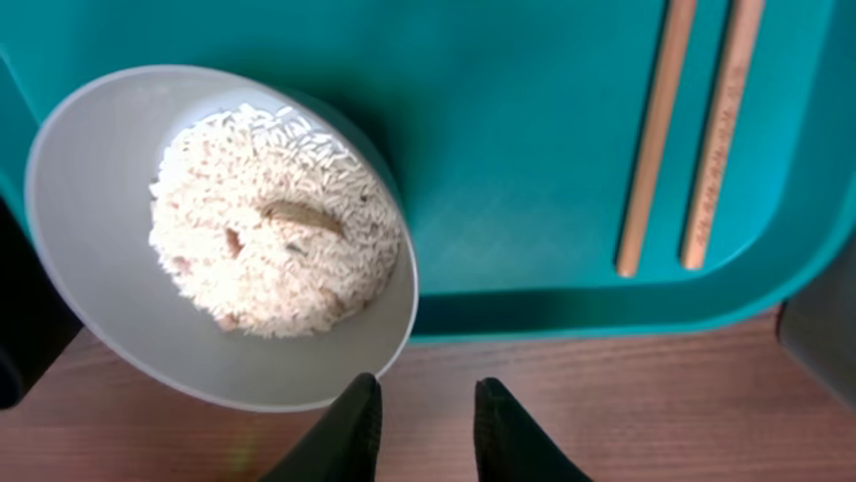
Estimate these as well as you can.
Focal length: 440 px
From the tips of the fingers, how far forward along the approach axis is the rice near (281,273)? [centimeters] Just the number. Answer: 7.3
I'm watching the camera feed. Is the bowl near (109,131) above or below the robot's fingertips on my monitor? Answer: above
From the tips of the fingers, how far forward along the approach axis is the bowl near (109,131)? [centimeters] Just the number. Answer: 6.1
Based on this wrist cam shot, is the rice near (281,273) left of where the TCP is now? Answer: yes
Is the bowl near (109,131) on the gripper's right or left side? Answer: left
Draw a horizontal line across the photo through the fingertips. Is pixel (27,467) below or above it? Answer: below
